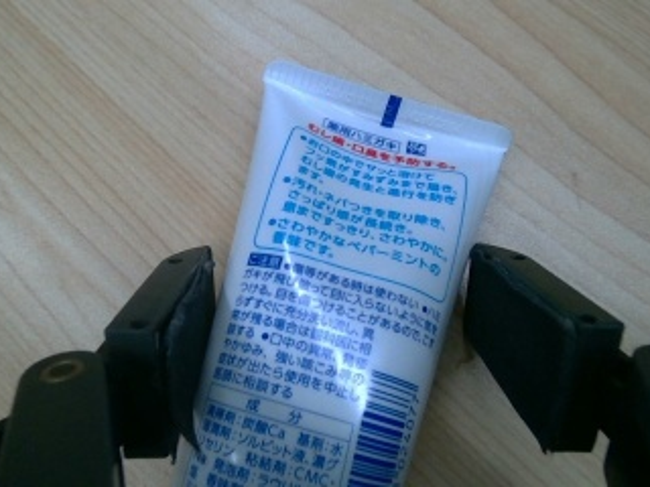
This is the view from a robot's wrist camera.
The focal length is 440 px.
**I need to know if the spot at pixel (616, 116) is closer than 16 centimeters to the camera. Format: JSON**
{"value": true}

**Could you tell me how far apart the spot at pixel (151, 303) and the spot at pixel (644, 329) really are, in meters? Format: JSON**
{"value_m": 0.114}

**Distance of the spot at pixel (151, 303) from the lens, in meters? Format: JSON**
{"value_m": 0.067}

